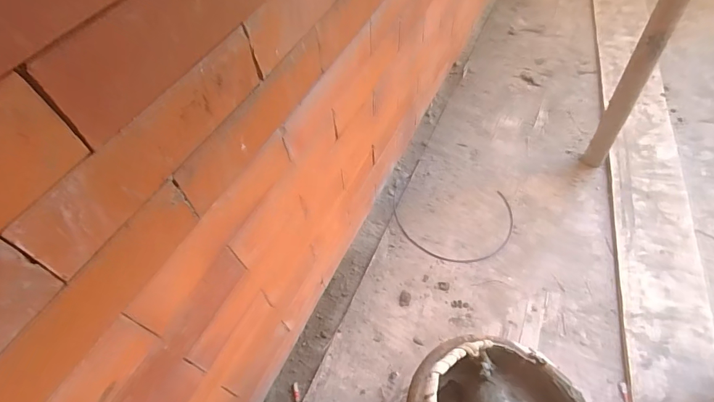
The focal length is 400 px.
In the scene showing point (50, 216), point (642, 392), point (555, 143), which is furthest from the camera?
point (555, 143)

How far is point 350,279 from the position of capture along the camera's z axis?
0.803 meters

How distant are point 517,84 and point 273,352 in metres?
0.907

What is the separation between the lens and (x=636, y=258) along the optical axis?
77.6 cm

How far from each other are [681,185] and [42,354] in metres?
1.092

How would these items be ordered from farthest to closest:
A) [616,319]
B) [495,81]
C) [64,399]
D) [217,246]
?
[495,81] → [616,319] → [217,246] → [64,399]

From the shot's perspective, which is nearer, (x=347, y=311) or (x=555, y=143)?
(x=347, y=311)

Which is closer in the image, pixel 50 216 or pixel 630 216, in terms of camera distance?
pixel 50 216

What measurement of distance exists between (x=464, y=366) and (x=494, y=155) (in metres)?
0.555

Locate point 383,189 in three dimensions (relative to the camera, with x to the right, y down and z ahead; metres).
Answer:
(0.060, -0.026, 0.926)

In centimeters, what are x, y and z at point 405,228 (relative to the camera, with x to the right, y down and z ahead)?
(10.3, 5.8, 85.3)

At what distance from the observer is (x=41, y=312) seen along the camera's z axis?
26.0 centimetres

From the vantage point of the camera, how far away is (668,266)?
76.1 centimetres

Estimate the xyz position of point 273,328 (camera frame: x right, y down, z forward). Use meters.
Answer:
(-0.129, 0.196, 0.619)

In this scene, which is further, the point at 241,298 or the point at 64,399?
the point at 241,298

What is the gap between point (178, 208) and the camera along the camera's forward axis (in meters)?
0.342

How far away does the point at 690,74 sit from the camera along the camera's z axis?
107.9 cm

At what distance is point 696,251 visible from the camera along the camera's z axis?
2.526ft

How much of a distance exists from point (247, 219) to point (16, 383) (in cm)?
23.2

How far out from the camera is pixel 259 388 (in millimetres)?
657

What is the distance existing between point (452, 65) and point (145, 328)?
3.436 feet

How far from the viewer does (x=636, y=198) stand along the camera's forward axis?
0.850 meters

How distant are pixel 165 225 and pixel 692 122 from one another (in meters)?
1.171
